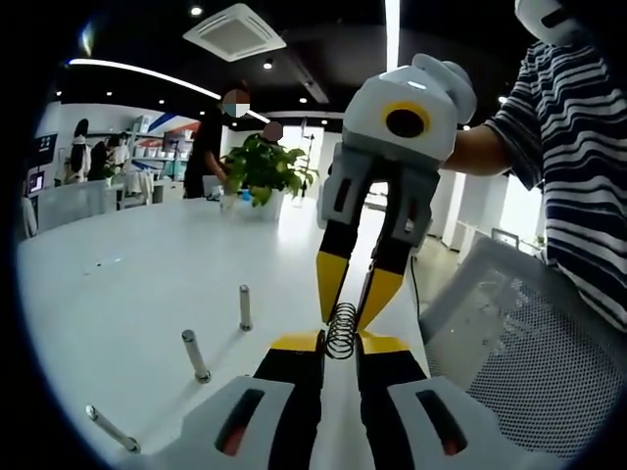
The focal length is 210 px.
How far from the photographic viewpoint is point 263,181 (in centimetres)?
70.5

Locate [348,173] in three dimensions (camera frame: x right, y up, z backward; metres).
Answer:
(0.012, 0.048, -0.143)

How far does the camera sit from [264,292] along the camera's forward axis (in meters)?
0.31

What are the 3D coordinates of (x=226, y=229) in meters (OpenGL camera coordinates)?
(-0.328, 0.037, -0.591)

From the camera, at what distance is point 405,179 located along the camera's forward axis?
0.14m

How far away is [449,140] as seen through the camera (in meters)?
0.10

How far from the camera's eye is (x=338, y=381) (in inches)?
6.77

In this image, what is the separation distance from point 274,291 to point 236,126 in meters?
5.51

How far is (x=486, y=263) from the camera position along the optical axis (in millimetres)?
236

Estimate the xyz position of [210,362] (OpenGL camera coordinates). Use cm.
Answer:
(-12.1, -12.2, -15.4)

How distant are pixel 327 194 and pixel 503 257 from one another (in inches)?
10.23

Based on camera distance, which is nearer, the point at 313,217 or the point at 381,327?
the point at 381,327

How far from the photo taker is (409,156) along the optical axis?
129mm

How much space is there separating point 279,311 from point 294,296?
0.05m

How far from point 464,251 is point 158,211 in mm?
4131

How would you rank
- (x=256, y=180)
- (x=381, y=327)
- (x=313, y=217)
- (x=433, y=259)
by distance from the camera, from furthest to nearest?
(x=433, y=259), (x=313, y=217), (x=256, y=180), (x=381, y=327)

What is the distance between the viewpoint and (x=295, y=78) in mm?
2773

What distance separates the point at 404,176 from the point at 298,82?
4.00 meters

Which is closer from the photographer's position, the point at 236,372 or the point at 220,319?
the point at 236,372

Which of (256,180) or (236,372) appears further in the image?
(256,180)

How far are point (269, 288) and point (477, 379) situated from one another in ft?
1.08

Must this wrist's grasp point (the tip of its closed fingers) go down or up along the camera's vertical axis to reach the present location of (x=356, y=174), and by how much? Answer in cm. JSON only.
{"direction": "up", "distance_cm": 10.6}

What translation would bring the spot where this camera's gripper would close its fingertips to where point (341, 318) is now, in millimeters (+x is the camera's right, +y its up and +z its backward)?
(3, 6, -17)

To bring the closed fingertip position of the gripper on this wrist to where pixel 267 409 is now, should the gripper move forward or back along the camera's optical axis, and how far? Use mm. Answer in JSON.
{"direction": "back", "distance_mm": 71}

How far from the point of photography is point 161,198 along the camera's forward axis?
2068 millimetres

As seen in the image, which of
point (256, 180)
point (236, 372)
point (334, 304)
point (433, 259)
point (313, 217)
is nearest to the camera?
point (334, 304)

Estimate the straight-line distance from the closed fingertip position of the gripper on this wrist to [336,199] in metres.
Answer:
0.09
